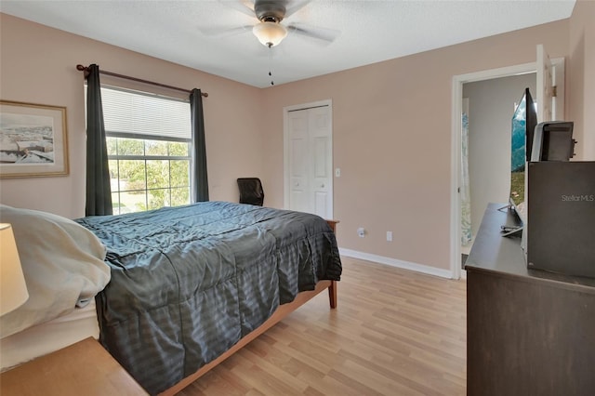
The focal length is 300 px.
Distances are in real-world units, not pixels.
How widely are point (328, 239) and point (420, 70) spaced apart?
2240 millimetres

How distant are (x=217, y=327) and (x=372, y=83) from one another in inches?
127

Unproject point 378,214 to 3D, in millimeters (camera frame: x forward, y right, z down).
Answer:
(3723, 1012, 202)

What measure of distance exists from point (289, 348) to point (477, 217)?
388 centimetres

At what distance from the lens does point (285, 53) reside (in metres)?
3.31

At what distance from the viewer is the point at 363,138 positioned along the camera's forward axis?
379 cm

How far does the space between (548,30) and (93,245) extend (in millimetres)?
3740

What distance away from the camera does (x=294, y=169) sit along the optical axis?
180 inches

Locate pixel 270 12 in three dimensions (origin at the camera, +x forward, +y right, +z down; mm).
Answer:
(2225, -204, -1379)

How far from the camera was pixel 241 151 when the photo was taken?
14.8ft

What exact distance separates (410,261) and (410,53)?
2356 millimetres

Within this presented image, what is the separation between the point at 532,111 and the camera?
1.50 metres

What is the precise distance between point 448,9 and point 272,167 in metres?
3.05

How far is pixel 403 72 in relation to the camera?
3.42 m

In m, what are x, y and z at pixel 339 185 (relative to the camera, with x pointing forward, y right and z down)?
(4.05, 0.57, -0.17)

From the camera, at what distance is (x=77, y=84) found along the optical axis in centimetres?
283

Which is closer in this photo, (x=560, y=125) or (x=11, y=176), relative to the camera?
(x=560, y=125)

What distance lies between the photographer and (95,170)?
2.82 meters

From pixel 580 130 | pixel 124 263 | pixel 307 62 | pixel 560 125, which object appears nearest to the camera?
pixel 560 125

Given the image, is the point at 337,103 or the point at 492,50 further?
the point at 337,103

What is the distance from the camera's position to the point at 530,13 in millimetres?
2457

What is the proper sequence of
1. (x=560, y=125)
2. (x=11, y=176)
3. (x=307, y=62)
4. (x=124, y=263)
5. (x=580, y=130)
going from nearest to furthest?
1. (x=560, y=125)
2. (x=124, y=263)
3. (x=580, y=130)
4. (x=11, y=176)
5. (x=307, y=62)

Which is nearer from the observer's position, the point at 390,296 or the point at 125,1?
the point at 125,1
